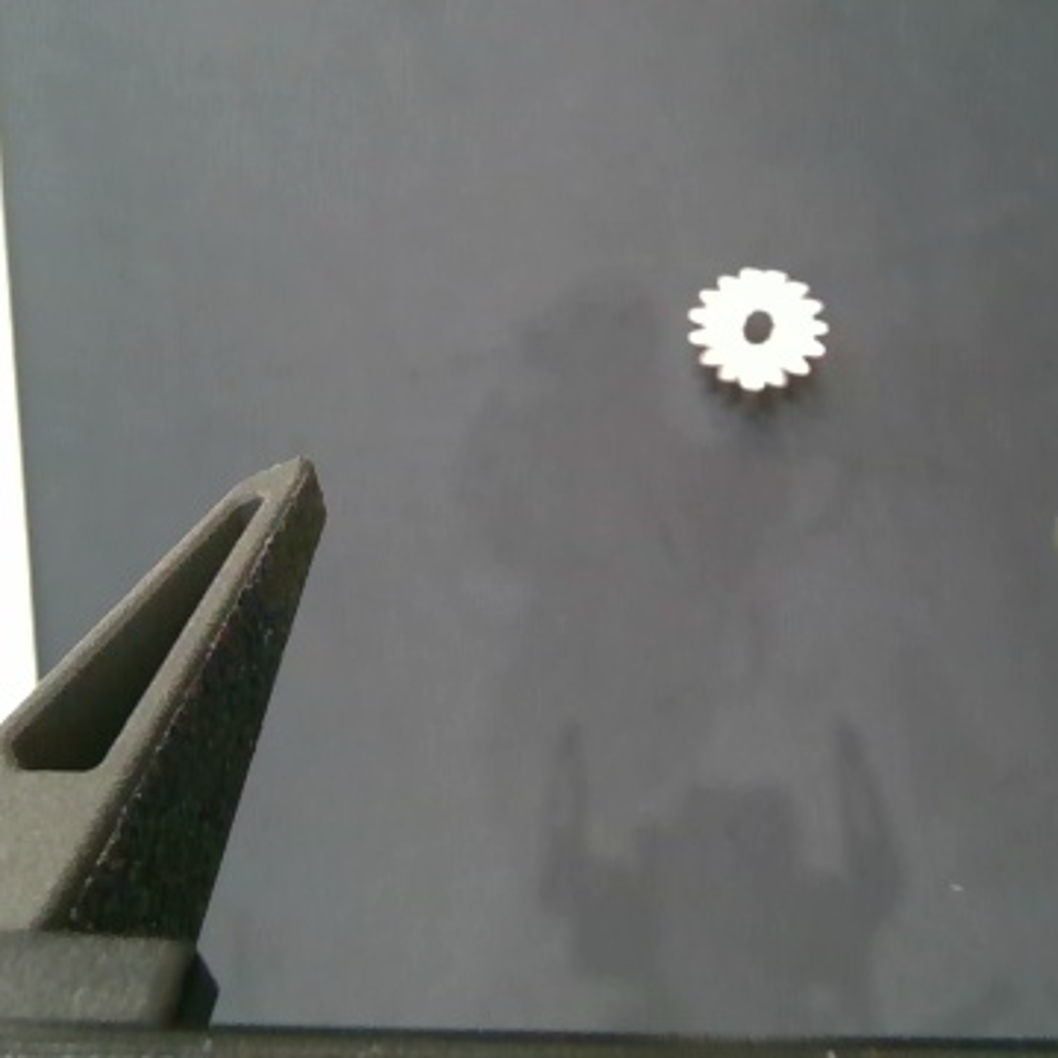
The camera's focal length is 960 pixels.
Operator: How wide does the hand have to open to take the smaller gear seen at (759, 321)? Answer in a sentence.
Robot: The smaller gear seen at (759, 321) has a width of 50 millimeters.
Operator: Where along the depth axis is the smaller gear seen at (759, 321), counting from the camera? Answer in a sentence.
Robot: Seen from the camera, the smaller gear seen at (759, 321) lies at a depth of 384 millimeters.
